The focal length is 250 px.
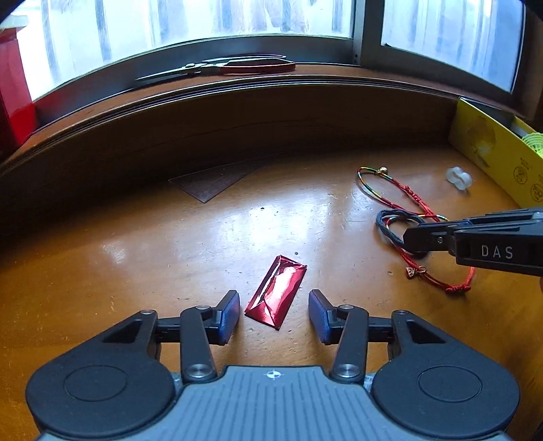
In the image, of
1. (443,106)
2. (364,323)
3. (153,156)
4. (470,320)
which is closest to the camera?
(364,323)

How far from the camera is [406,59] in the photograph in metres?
0.350

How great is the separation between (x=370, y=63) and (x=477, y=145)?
0.774 ft

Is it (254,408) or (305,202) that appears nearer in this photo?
(254,408)

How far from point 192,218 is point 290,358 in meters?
0.156

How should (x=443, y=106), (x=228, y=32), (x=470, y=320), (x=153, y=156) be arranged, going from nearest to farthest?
(x=470, y=320) → (x=153, y=156) → (x=443, y=106) → (x=228, y=32)

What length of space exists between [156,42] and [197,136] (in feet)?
0.969

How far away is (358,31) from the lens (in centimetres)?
31.0

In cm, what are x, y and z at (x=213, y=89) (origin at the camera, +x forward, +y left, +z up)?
(23.9, 6.5, 16.0)

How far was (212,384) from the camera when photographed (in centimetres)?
5.8

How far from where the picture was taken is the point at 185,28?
336 mm

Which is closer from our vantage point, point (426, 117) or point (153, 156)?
point (153, 156)

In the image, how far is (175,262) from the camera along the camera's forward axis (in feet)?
0.656

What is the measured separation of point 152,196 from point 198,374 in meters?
0.245

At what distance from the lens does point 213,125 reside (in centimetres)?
26.1

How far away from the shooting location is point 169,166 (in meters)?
0.278

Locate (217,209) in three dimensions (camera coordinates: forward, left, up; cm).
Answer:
(24.3, 5.5, 2.5)

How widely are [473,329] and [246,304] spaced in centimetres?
18.7

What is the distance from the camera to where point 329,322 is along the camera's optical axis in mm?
107

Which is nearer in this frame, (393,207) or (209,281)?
(209,281)

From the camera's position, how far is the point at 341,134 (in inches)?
12.53

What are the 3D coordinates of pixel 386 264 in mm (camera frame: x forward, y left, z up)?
(196, -94, -24)

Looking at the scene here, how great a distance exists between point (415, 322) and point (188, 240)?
189 mm
